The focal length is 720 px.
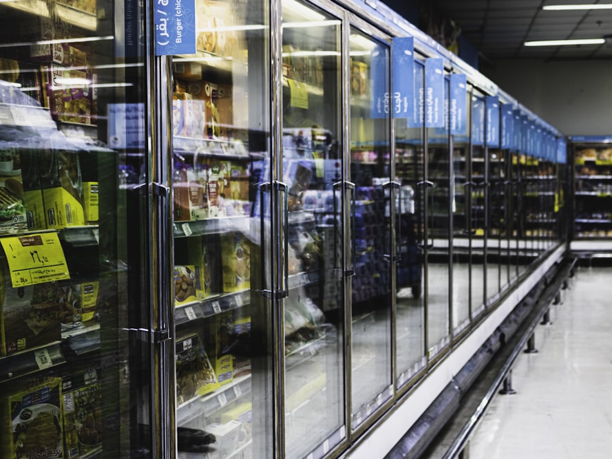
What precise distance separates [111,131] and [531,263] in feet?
28.9

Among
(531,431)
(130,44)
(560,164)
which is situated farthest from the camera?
(560,164)

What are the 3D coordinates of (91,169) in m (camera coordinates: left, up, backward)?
(0.55, 0.15, -1.88)

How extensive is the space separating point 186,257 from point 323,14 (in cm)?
116

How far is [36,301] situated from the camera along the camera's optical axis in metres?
1.82

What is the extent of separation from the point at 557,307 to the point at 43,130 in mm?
9324

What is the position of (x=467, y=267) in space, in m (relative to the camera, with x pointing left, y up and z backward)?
(-1.30, -0.31, -5.84)

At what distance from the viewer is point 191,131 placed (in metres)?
2.32

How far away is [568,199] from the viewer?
630 inches

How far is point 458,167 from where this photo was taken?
5.88 meters

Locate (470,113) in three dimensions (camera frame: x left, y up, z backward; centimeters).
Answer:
(-140, 99, -615)

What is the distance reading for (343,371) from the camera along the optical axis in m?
3.10

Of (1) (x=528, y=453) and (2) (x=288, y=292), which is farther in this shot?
(1) (x=528, y=453)

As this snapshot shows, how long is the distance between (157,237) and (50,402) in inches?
21.2

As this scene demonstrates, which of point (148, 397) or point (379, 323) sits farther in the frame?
point (379, 323)

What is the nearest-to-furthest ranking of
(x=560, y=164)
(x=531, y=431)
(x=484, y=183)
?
1. (x=531, y=431)
2. (x=484, y=183)
3. (x=560, y=164)

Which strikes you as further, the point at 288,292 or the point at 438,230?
the point at 438,230

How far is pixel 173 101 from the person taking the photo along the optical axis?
2228 mm

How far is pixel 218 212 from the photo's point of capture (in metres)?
2.41

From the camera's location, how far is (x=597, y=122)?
16.4 m

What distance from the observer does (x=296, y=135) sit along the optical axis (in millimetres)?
3003

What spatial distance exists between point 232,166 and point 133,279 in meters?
0.80

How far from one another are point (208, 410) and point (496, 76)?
1540 centimetres
